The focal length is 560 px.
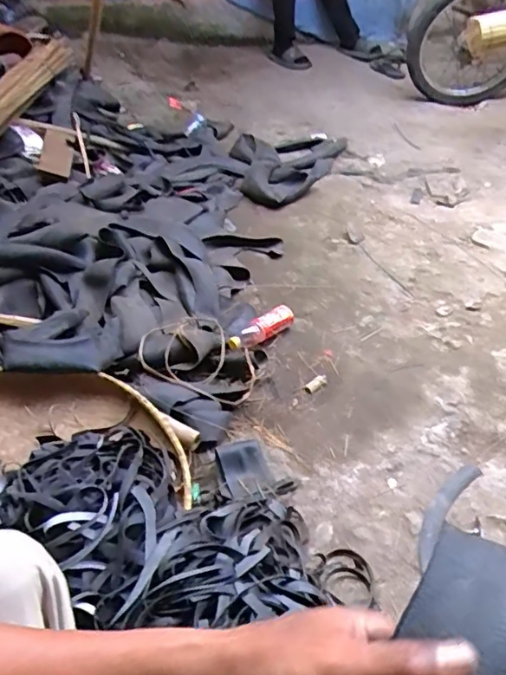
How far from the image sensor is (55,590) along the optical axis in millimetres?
412

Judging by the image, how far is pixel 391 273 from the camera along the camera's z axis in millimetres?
1531

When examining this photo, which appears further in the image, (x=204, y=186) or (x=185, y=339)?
(x=204, y=186)

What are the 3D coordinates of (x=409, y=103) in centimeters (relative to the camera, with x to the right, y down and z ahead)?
(63.8, -95.5, 228.2)

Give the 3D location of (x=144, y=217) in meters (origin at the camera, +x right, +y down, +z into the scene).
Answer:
(-0.295, -0.327, 1.529)

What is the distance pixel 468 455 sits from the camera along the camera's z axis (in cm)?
107.9

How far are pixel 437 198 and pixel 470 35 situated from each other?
56.6cm

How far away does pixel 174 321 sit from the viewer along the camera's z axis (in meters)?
1.262

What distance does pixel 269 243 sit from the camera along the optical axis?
5.126ft

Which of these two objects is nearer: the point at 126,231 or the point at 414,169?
the point at 126,231

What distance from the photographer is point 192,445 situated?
102.4 cm

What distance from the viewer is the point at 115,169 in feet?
5.316

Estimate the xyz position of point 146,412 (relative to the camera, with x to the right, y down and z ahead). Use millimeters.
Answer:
(-194, 136, 1036)

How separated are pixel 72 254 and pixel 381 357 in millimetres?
740

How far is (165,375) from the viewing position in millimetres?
1169

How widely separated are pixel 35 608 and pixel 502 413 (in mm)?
1007

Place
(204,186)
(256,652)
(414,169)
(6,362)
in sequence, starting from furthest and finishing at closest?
(414,169)
(204,186)
(6,362)
(256,652)

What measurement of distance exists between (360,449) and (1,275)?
2.732 ft

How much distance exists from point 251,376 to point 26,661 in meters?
0.928

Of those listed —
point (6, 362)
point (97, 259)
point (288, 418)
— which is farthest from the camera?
point (97, 259)

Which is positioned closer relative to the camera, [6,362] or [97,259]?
[6,362]

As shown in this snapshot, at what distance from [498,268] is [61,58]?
1.423 meters

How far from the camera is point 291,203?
68.69 inches
